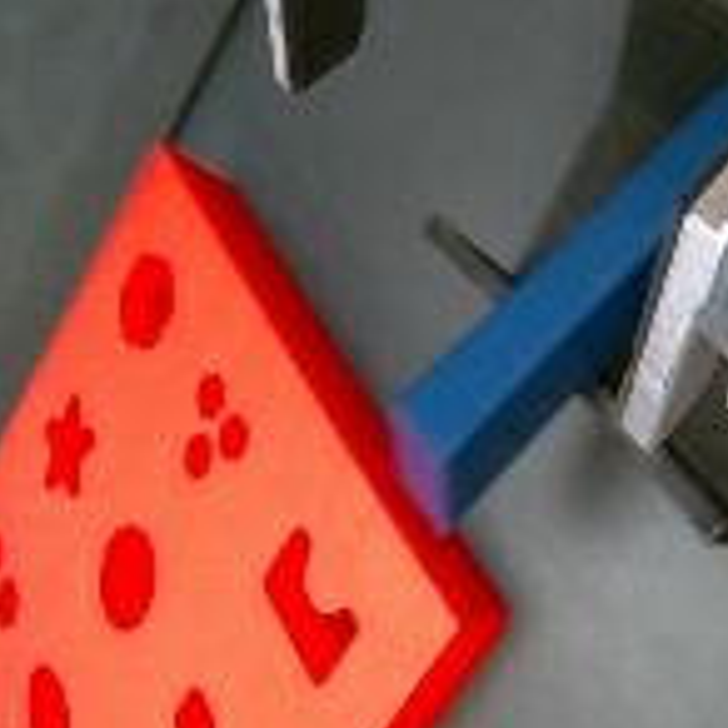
What depth would a depth sensor at the camera report for the spot at pixel 550,391? No need to be exact. -> 22 cm
Tell me which of the spot at pixel 306,117 and the spot at pixel 316,675 sits nearer to the lens. -> the spot at pixel 316,675
So is the spot at pixel 201,122 further from the camera than 100 cm, would you say? (Y/N) -> N
How far into the scene is the spot at pixel 570,42, counting from the camera? No need to be exact. -> 33 cm
Please report the distance between the lens and the spot at pixel 306,461. No need to be exact. -> 31 cm
What's the depth to the spot at pixel 511,555? No need to be exact. -> 31 cm
Measure the spot at pixel 306,117 to the spot at pixel 201,122, straight line. No need to be exact. -> 7 cm
